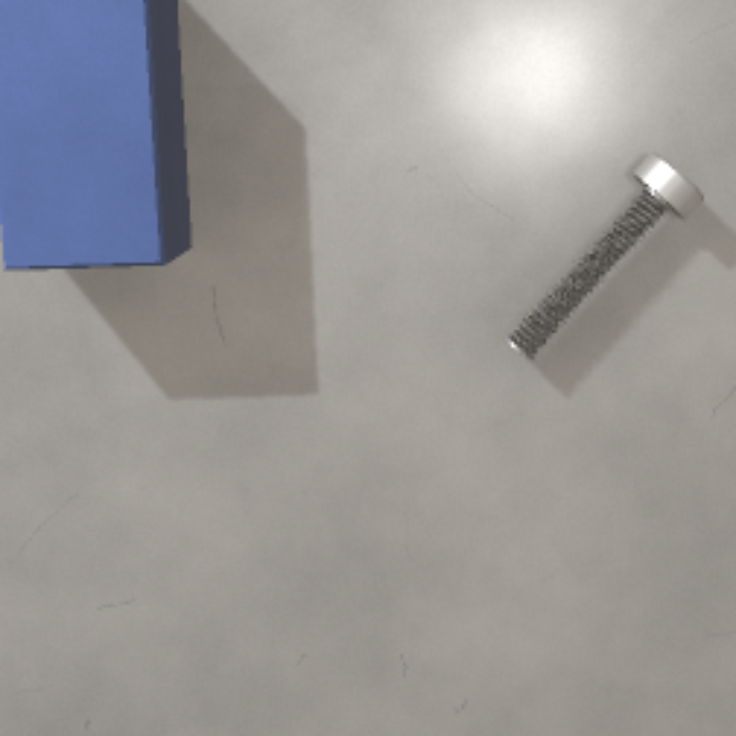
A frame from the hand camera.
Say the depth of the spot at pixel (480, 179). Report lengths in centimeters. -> The distance from the camera to the spot at pixel (480, 179) is 33.9 cm.
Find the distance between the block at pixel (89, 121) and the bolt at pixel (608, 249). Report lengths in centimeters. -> The real-world distance between the block at pixel (89, 121) and the bolt at pixel (608, 249) is approximately 13.8 cm.
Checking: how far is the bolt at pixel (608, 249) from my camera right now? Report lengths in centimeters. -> The distance from the camera to the bolt at pixel (608, 249) is 32.9 cm.
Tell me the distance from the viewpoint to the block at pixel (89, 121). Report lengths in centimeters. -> In this image, the depth of the block at pixel (89, 121) is roughly 30.0 cm.
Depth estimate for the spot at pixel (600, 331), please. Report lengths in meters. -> In this image, the depth of the spot at pixel (600, 331) is roughly 0.347 m.
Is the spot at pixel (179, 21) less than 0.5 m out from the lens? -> yes
